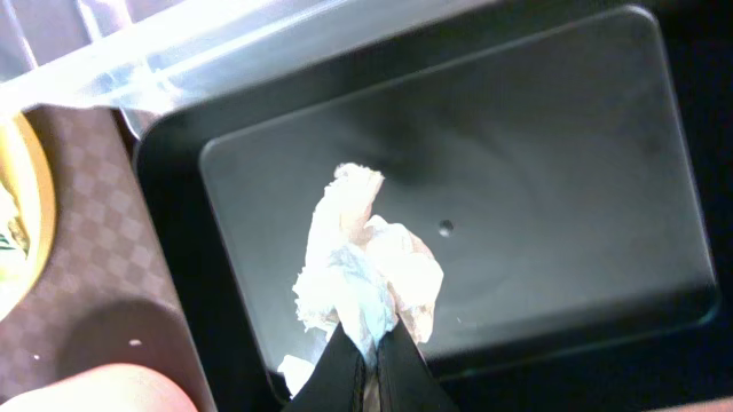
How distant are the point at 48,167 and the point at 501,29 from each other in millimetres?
263

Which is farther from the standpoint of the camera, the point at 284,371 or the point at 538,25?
the point at 284,371

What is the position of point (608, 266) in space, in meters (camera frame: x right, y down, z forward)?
(0.129, 0.032, 0.193)

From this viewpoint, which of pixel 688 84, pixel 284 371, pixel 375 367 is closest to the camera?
pixel 375 367

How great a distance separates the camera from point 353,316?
80mm

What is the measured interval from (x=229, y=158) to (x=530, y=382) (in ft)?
0.667

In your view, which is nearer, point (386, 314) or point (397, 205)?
point (386, 314)

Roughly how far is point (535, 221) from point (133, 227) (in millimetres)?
229

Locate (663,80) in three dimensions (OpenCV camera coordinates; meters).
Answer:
(0.148, -0.061, 0.181)

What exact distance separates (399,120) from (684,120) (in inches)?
5.47

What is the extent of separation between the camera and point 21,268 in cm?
22.6

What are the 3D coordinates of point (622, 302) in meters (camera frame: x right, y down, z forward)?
(0.137, 0.052, 0.194)

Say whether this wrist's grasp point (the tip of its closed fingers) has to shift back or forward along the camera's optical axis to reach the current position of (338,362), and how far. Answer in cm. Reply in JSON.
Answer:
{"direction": "back", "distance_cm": 2.7}

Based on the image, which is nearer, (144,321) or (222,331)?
(222,331)

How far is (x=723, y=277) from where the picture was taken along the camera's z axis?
0.607ft

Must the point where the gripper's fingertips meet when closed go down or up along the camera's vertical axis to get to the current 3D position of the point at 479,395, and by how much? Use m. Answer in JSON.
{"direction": "down", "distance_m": 0.067}

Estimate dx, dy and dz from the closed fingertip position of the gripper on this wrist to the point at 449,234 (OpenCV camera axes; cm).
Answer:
(4.7, -1.9, 10.6)

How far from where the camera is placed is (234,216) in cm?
21.3

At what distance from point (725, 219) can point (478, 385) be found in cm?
14.6

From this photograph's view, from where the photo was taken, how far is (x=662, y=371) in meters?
0.176

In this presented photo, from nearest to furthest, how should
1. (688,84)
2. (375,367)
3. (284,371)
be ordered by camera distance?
(375,367) < (688,84) < (284,371)

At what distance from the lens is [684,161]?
184mm

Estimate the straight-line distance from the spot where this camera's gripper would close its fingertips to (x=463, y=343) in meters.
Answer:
0.132

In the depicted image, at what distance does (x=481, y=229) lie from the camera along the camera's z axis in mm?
198

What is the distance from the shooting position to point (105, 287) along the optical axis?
0.746 feet

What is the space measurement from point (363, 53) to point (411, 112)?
4.9 cm

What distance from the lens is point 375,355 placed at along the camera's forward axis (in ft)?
0.238
